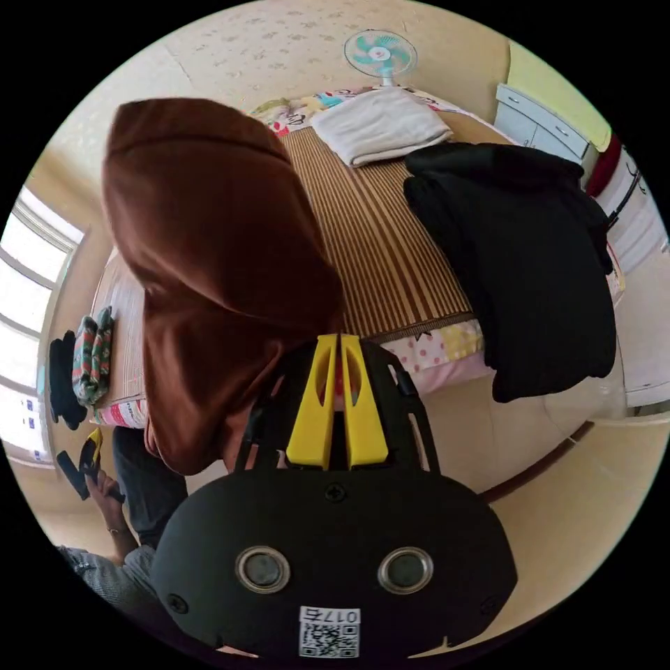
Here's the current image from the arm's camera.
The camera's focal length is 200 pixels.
Which is closer to the camera if you compare point (416, 237) and point (474, 309)? -> point (474, 309)
Locate the striped bed mat and estimate the distance from the camera (metres). -> (377, 230), 0.25 m
